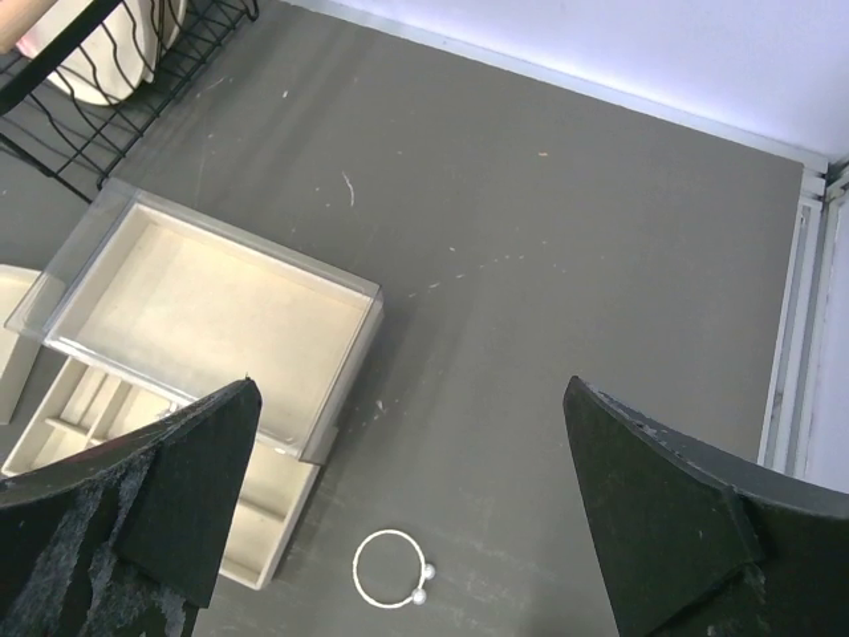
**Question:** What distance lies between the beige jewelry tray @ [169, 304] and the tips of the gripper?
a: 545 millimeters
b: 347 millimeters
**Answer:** b

